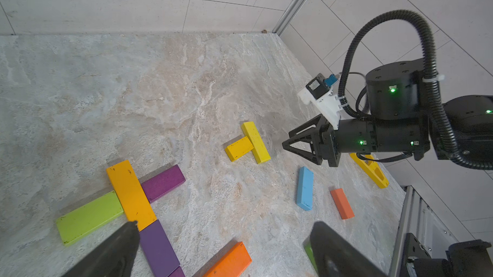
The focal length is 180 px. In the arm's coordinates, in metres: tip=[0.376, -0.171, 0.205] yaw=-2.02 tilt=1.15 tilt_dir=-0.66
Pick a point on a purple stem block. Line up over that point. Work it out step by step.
Purple stem block: pixel (158, 246)
Going straight down, the gripper lands at: (167, 252)
Error right in the image ~ -0.011 m
Error up in the image ~ 0.005 m
Image right, in the arm's axes = (cos(yaw), sin(yaw)) = (cos(-2.02), sin(-2.02)) = (-0.434, -0.901)
Image up, in the arm's axes = (-sin(yaw), cos(yaw)) = (0.901, -0.434)
Move = error right * image right + error up * image up = -0.011 * (-0.434, -0.901) + 0.005 * (0.901, -0.434) = (0.009, 0.008) m
Target = tip + move = (0.376, -0.171) + (0.009, 0.008) = (0.385, -0.163) m
Distance to move = sqrt(0.009**2 + 0.008**2) = 0.012 m
Lined up before moving (within 0.02 m)? 0.012 < 0.02, so yes
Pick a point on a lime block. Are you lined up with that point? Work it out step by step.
Lime block: pixel (89, 217)
Going straight down, the gripper lands at: (167, 252)
Error right in the image ~ -0.093 m
Error up in the image ~ 0.030 m
Image right, in the arm's axes = (cos(yaw), sin(yaw)) = (cos(-2.02), sin(-2.02)) = (-0.434, -0.901)
Image up, in the arm's axes = (-sin(yaw), cos(yaw)) = (0.901, -0.434)
Move = error right * image right + error up * image up = -0.093 * (-0.434, -0.901) + 0.030 * (0.901, -0.434) = (0.067, 0.071) m
Target = tip + move = (0.376, -0.171) + (0.067, 0.071) = (0.443, -0.100) m
Distance to move = sqrt(0.067**2 + 0.071**2) = 0.098 m
Lined up (within 0.02 m)? 0.098 >= 0.02, so no
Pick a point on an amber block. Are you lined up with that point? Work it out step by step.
Amber block: pixel (129, 190)
Going straight down, the gripper lands at: (167, 252)
Error right in the image ~ -0.060 m
Error up in the image ~ 0.062 m
Image right, in the arm's axes = (cos(yaw), sin(yaw)) = (cos(-2.02), sin(-2.02)) = (-0.434, -0.901)
Image up, in the arm's axes = (-sin(yaw), cos(yaw)) = (0.901, -0.434)
Move = error right * image right + error up * image up = -0.060 * (-0.434, -0.901) + 0.062 * (0.901, -0.434) = (0.082, 0.027) m
Target = tip + move = (0.376, -0.171) + (0.082, 0.027) = (0.458, -0.144) m
Distance to move = sqrt(0.082**2 + 0.027**2) = 0.086 m
Lined up (within 0.02 m)? 0.086 >= 0.02, so no
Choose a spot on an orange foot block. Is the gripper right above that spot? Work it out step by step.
Orange foot block: pixel (227, 262)
Going straight down, the gripper lands at: (167, 252)
Error right in the image ~ 0.082 m
Error up in the image ~ -0.009 m
Image right, in the arm's axes = (cos(yaw), sin(yaw)) = (cos(-2.02), sin(-2.02)) = (-0.434, -0.901)
Image up, in the arm's axes = (-sin(yaw), cos(yaw)) = (0.901, -0.434)
Move = error right * image right + error up * image up = 0.082 * (-0.434, -0.901) + (-0.009) * (0.901, -0.434) = (-0.044, -0.070) m
Target = tip + move = (0.376, -0.171) + (-0.044, -0.070) = (0.332, -0.241) m
Distance to move = sqrt((-0.044)**2 + (-0.070)**2) = 0.083 m
Lined up (within 0.02 m)? 0.083 >= 0.02, so no
